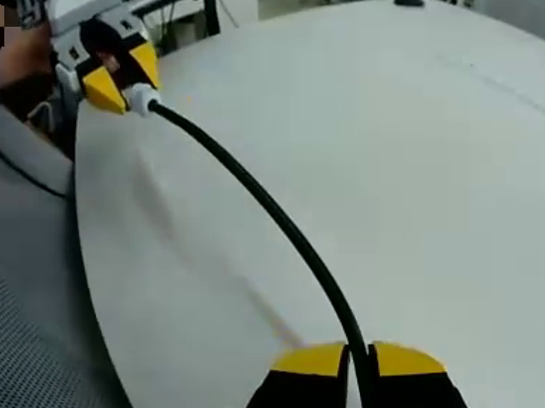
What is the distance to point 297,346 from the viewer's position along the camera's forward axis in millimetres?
165

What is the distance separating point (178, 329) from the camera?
18.5 cm

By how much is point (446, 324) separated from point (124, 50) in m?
0.313

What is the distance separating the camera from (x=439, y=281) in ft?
0.561

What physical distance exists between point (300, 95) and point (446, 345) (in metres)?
0.319

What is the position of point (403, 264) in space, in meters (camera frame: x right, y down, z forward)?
(0.087, 0.042, 0.186)

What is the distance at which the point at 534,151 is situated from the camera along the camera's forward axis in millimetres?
232

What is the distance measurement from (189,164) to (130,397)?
8.70 inches

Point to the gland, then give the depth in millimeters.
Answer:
(140, 100), 184 millimeters

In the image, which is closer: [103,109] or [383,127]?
[103,109]

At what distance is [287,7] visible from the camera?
351.4 centimetres

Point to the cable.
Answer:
(274, 211)

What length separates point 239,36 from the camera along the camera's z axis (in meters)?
0.596

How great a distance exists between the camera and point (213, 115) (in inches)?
14.12

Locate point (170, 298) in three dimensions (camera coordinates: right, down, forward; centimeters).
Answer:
(-7.7, 6.7, 20.2)

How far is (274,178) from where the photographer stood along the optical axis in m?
0.264

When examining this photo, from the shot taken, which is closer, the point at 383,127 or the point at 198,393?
the point at 198,393

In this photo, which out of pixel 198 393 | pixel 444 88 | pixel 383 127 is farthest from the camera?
pixel 444 88

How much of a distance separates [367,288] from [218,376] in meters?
0.112
